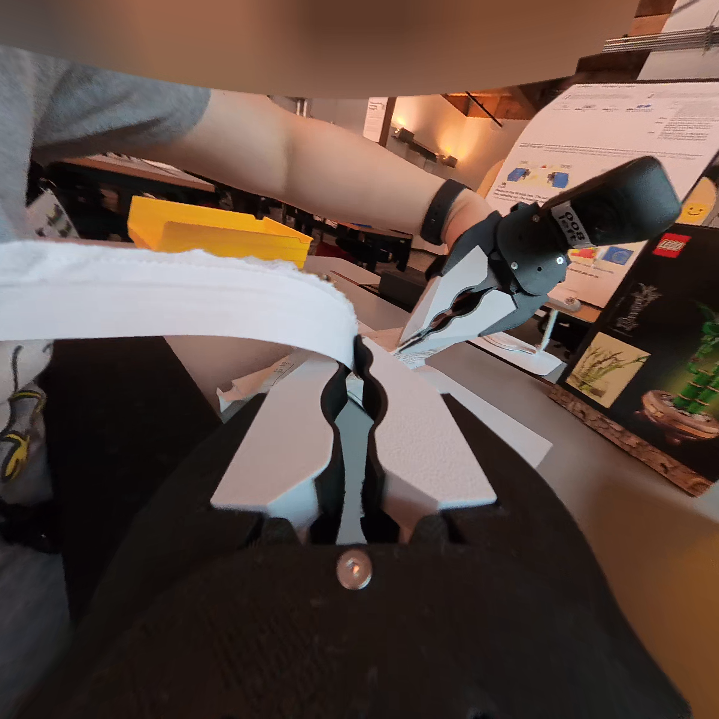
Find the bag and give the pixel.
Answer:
(414, 356)

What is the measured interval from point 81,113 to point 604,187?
351 mm

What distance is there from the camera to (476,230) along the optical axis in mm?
237

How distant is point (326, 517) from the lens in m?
0.208

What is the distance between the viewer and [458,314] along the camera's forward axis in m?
0.262

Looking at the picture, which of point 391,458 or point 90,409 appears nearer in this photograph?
point 391,458

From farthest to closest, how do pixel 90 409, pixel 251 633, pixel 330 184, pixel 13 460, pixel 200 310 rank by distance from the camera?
pixel 330 184
pixel 90 409
pixel 13 460
pixel 200 310
pixel 251 633

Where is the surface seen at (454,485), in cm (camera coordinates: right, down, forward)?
(2.1, 2.8, 6.8)

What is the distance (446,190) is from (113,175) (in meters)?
1.713

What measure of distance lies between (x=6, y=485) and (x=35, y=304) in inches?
6.62

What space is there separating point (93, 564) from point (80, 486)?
5.1 centimetres

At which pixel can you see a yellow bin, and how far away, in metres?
(218,237), 0.523 metres

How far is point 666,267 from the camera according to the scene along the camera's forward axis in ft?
1.177

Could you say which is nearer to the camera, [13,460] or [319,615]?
[319,615]

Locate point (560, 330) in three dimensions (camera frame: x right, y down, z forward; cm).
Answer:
(139.3, -20.4, 209.2)

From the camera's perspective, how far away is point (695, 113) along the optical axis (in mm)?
442

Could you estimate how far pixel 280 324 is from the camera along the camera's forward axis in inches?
4.11

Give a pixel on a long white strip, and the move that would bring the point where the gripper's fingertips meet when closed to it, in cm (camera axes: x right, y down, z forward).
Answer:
(194, 296), offset (-4.9, -0.6, -6.0)

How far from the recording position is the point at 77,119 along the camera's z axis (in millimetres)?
218

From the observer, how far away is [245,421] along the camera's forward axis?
0.278ft
